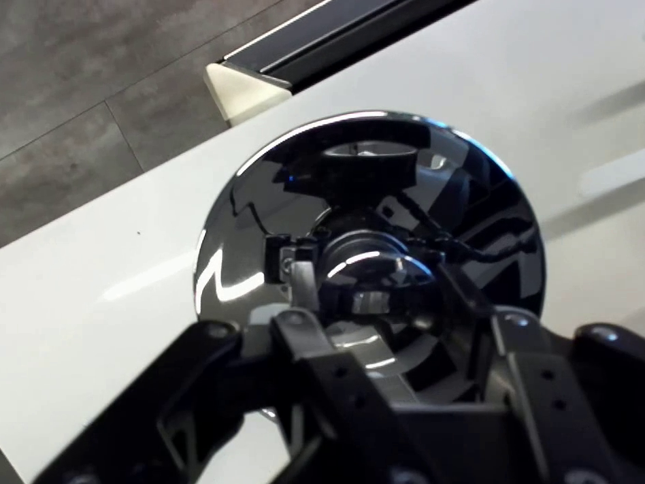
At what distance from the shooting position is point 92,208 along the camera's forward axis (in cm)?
27.4

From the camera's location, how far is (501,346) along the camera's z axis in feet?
0.382

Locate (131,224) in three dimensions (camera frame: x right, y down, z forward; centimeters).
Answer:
(-10.8, -1.0, 27.6)

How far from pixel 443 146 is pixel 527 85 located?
0.087 meters

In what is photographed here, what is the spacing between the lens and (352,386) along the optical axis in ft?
0.306

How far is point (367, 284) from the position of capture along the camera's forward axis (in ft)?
0.535

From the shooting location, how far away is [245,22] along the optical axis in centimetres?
101.4

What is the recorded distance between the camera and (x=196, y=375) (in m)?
0.100

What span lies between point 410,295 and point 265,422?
0.598 ft

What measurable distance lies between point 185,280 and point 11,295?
0.368 ft

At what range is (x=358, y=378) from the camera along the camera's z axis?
0.316 feet

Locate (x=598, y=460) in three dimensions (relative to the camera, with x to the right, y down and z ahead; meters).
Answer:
(0.040, 0.032, 0.076)

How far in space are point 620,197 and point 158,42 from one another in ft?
3.283

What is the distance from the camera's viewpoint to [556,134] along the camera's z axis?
0.253 m

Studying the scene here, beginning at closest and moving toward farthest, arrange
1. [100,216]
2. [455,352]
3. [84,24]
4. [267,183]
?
[455,352] < [267,183] < [100,216] < [84,24]

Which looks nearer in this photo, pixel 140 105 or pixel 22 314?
pixel 22 314

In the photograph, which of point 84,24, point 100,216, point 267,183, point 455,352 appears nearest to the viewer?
point 455,352

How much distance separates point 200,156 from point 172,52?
886 mm

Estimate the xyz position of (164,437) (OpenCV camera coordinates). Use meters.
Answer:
(-0.028, 0.034, 0.085)

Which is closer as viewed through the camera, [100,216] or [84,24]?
[100,216]

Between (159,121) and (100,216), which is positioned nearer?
(100,216)

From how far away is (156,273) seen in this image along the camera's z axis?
11.14 inches

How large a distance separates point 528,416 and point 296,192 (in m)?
0.127
